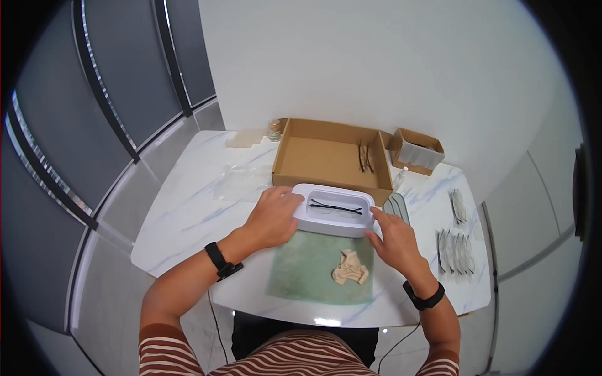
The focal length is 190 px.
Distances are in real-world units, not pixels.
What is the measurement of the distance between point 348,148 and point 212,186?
0.475 m

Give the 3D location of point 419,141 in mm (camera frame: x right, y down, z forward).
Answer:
(452, -182, 572)

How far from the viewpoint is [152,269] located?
1.346 feet

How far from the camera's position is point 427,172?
1.903 ft

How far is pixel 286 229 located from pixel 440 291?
1.118 ft

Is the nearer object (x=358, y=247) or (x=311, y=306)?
(x=311, y=306)

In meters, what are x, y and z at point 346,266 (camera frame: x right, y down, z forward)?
(0.123, 0.173, 0.412)

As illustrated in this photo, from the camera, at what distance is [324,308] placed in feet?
1.227

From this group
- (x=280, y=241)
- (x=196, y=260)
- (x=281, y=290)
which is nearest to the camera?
(x=196, y=260)

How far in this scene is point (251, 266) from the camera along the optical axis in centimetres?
43.3

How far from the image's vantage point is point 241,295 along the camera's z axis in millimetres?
392

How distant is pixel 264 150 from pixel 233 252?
42.5 cm

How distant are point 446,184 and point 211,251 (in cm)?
79.5

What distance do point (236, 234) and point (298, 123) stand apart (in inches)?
17.56

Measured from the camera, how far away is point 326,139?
0.669m

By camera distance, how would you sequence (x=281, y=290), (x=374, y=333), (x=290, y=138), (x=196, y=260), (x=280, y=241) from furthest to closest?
(x=290, y=138) → (x=374, y=333) → (x=281, y=290) → (x=280, y=241) → (x=196, y=260)

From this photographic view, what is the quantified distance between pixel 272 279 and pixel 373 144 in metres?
0.548

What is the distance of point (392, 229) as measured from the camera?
317 millimetres

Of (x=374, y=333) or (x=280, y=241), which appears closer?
(x=280, y=241)

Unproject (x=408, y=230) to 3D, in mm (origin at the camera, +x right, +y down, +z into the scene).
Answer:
(219, 74, 318)

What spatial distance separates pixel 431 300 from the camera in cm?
24.7

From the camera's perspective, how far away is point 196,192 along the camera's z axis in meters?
0.545

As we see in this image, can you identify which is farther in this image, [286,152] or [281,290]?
[286,152]
